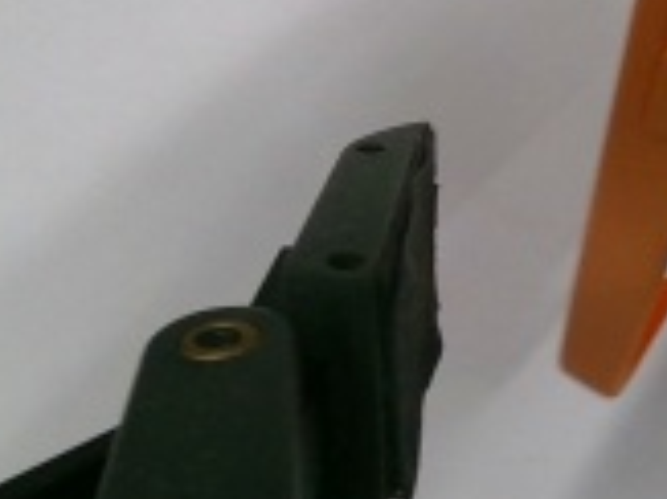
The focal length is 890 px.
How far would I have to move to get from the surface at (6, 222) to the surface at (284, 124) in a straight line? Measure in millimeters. 67 millimetres
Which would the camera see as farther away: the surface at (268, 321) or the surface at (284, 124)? the surface at (284, 124)
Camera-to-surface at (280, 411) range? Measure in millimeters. 69 millimetres
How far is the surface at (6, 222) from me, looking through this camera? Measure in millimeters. 227 millimetres
